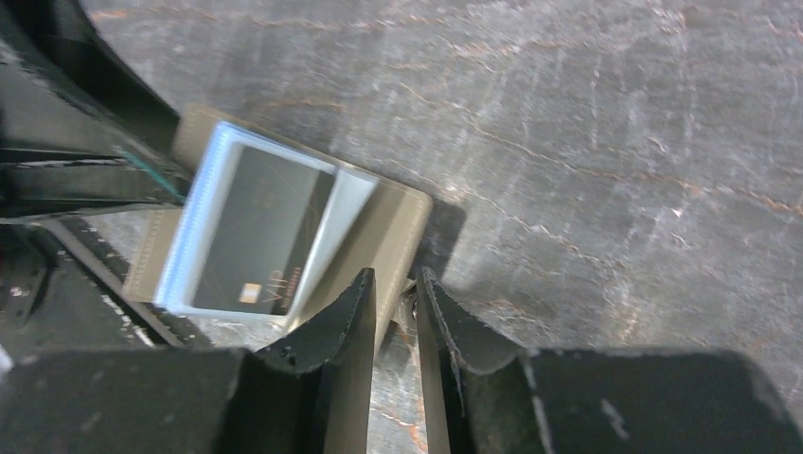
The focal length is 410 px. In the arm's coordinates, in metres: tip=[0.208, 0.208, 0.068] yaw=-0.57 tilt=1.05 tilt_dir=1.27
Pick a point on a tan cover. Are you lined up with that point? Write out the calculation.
Tan cover: pixel (380, 243)
Where the gripper would land if lowered straight down: (447, 274)
Gap right in the picture ≈ -0.033 m
Gap up in the picture ≈ 0.016 m
Picture right, in the arm's axes = (cos(yaw), sin(yaw)) = (cos(-0.57), sin(-0.57)) = (0.842, -0.540)
Picture up, in the arm's axes = (-sin(yaw), cos(yaw)) = (0.540, 0.842)
Move = gap right × picture right + gap up × picture up = -0.033 × (0.842, -0.540) + 0.016 × (0.540, 0.842) = (-0.019, 0.031) m
Goal = tip + move = (0.208, 0.208) + (-0.019, 0.031) = (0.189, 0.239) m
Distance to move = √((-0.019)² + 0.031²) = 0.036 m
Lined up (within 0.02 m)? 0.036 ≥ 0.02, so no
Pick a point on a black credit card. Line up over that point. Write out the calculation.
Black credit card: pixel (276, 198)
Where the gripper would land if lowered straight down: (447, 274)
Gap right in the picture ≈ -0.077 m
Gap up in the picture ≈ 0.039 m
Picture right, in the arm's axes = (cos(yaw), sin(yaw)) = (cos(-0.57), sin(-0.57)) = (0.842, -0.540)
Picture up, in the arm's axes = (-sin(yaw), cos(yaw)) = (0.540, 0.842)
Move = gap right × picture right + gap up × picture up = -0.077 × (0.842, -0.540) + 0.039 × (0.540, 0.842) = (-0.044, 0.074) m
Goal = tip + move = (0.208, 0.208) + (-0.044, 0.074) = (0.164, 0.282) m
Distance to move = √((-0.044)² + 0.074²) = 0.086 m
Lined up already (within 0.02 m)? 0.086 ≥ 0.02, so no
